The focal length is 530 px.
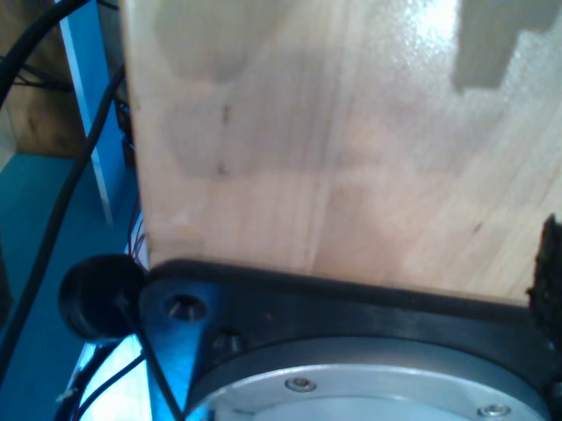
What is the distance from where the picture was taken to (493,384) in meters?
0.14

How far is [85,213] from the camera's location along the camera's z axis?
3.519 feet

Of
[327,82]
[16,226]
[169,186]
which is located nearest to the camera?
[327,82]

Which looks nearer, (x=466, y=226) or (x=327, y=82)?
(x=327, y=82)

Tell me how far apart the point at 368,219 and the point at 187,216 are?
4.0 centimetres

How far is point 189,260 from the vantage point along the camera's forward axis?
0.13 m

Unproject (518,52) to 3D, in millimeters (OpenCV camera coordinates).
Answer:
(39, -26, 87)

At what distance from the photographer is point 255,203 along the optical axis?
0.12 meters

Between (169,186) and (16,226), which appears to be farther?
(16,226)

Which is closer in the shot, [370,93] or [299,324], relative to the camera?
[370,93]

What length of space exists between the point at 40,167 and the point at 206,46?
1.27m

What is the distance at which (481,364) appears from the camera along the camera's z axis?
141 millimetres

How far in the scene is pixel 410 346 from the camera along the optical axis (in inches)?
5.43

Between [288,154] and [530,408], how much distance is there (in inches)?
3.97

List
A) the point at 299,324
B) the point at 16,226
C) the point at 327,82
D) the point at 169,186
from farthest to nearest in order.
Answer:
the point at 16,226 > the point at 299,324 > the point at 169,186 > the point at 327,82

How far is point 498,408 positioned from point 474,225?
64 mm

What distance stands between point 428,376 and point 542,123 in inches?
2.84

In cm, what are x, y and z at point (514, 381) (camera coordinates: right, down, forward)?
(6.3, 4.5, 14.5)

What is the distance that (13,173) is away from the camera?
1.23 meters

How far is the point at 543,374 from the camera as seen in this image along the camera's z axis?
5.55 inches

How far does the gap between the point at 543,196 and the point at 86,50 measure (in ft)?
2.81

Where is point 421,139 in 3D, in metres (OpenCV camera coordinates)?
(0.026, -0.014, 0.100)

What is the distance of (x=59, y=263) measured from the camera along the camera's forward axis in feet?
3.31
